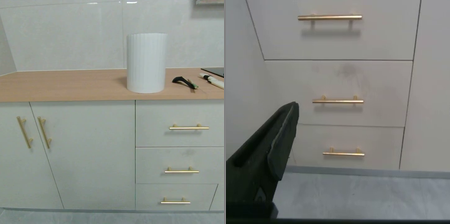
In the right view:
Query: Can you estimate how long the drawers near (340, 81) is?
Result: 38.2 cm.
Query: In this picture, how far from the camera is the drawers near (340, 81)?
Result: 58.7 cm.
